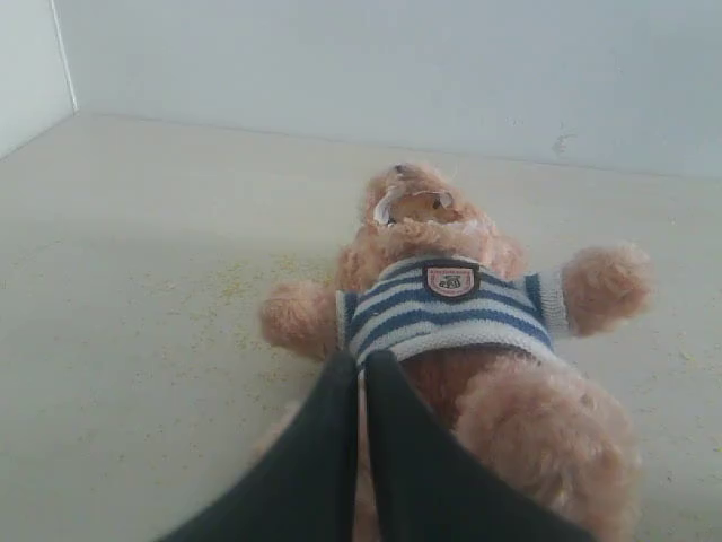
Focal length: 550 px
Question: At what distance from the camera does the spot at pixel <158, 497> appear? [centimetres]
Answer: 26.9 centimeters

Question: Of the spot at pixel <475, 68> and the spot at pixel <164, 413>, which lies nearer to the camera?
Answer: the spot at pixel <164, 413>

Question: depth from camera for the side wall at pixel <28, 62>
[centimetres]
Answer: 59.1 centimeters

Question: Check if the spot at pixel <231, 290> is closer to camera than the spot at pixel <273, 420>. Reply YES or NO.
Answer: NO

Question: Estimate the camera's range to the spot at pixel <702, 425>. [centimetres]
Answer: 33.0 centimeters

